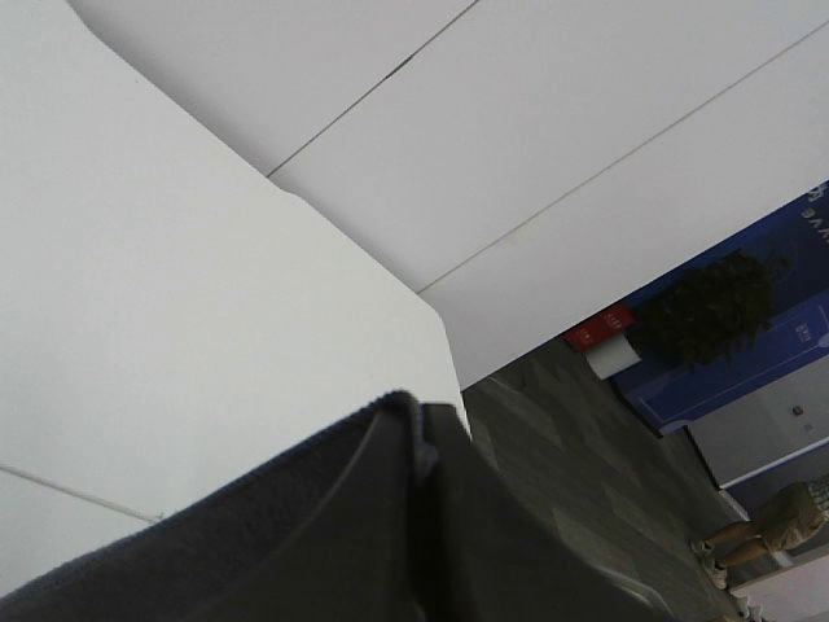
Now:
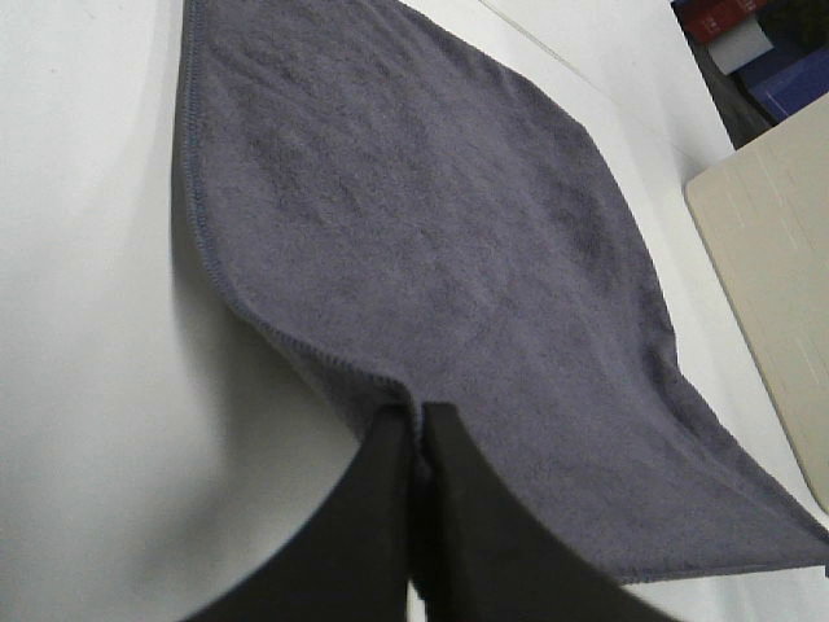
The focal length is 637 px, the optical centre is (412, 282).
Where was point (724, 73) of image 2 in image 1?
[601, 377]
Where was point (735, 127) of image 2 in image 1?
[610, 430]
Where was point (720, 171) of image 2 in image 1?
out of view
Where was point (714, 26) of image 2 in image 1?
[588, 338]
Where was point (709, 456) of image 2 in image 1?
out of view
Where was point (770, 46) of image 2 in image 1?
[638, 358]
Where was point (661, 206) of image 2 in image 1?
out of view
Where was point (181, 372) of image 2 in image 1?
out of view
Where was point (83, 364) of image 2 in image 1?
out of view
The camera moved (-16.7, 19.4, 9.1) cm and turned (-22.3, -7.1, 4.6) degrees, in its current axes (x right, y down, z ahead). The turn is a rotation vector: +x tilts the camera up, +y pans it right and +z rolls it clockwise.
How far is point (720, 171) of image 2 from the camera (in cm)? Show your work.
Match in image 1: out of view, so can't triangulate
Depth ≈ 59.0 cm
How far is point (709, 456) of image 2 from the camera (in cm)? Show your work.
Match in image 1: out of view, so can't triangulate
Depth ≈ 36.4 cm
